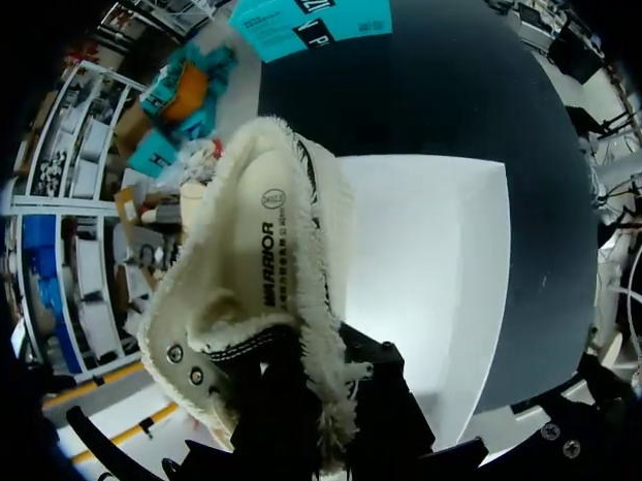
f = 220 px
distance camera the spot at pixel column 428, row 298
27.4 cm.
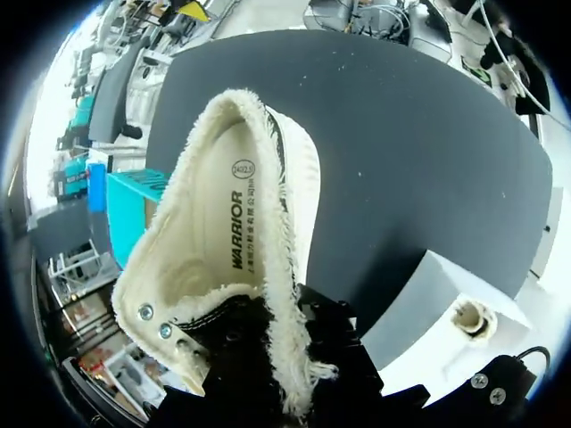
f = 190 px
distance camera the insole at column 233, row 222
11.1 cm.
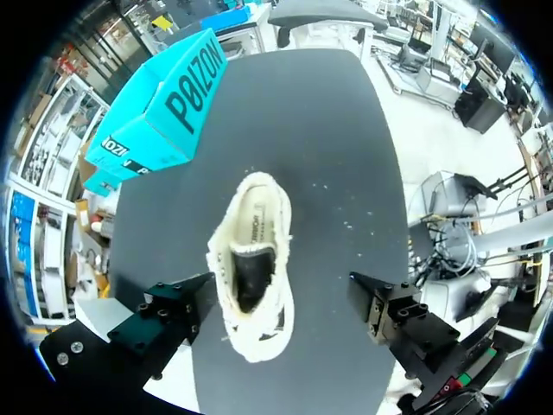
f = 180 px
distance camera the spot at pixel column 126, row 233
32.7 cm.
